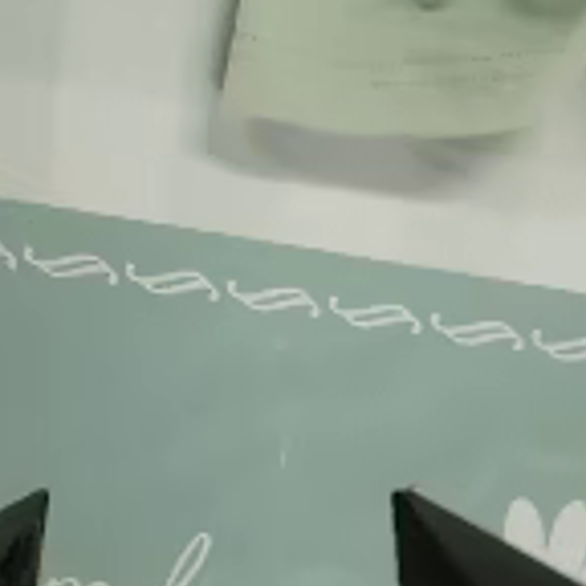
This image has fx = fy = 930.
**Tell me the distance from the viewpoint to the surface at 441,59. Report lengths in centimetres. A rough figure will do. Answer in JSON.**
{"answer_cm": 32}

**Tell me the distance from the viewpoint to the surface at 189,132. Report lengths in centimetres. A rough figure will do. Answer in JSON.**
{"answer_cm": 31}

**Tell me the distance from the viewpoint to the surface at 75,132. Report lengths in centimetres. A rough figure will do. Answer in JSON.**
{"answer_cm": 31}

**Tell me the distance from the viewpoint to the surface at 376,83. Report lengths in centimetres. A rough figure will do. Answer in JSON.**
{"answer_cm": 32}

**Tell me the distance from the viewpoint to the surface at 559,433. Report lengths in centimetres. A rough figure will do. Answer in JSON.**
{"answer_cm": 34}

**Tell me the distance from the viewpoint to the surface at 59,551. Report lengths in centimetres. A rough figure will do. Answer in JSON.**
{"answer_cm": 33}

